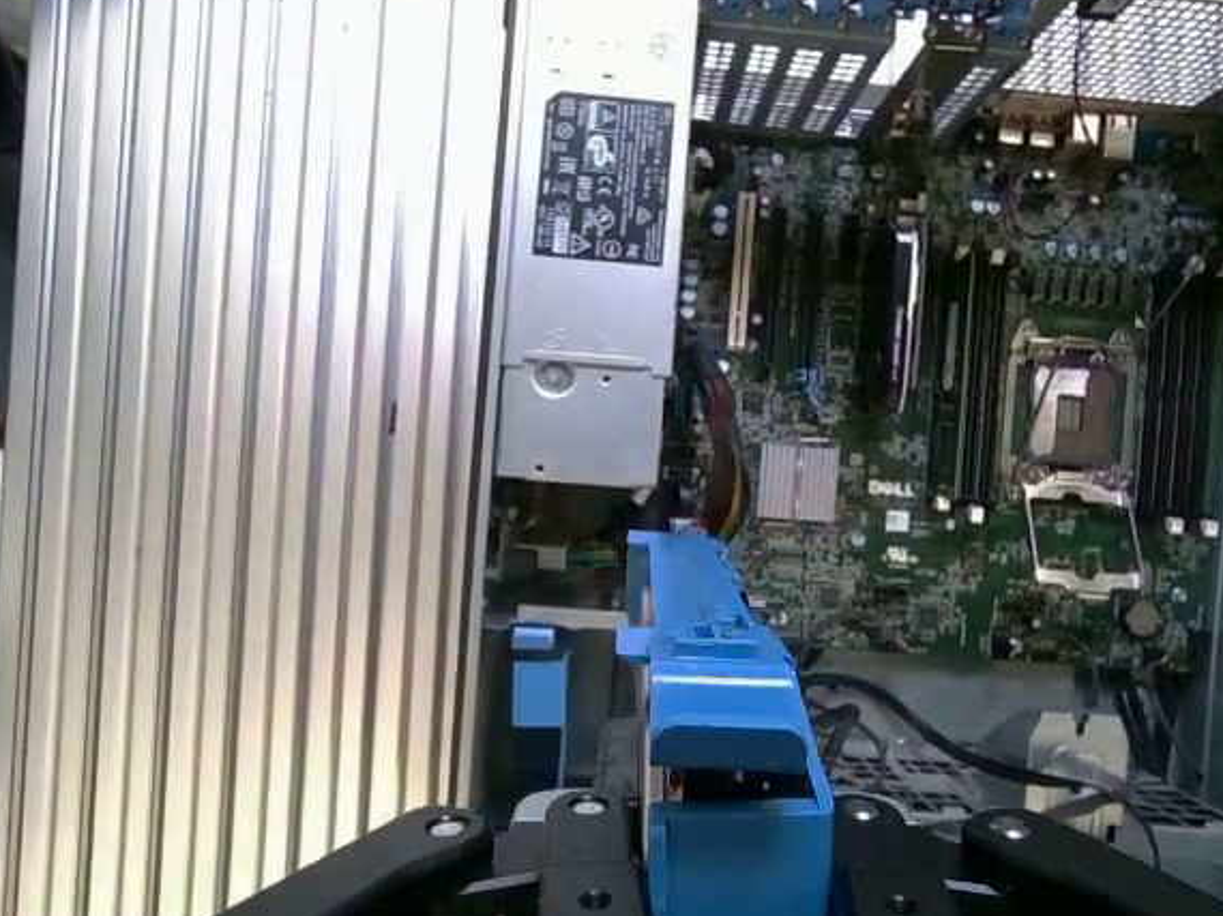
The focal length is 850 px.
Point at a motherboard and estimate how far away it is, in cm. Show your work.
Location: (975, 355)
Edges: (939, 652), (960, 150)
Apparent span = √((960 − 939)² + (652 − 150)²) = 502 px
Actual span ≈ 28.7 cm
Distance = focal length × actual span ÷ apparent span = 850 × 28.7 ÷ 502 = 48.6 cm
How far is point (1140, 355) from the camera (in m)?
0.487
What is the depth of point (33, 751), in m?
0.492
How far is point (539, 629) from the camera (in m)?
0.341
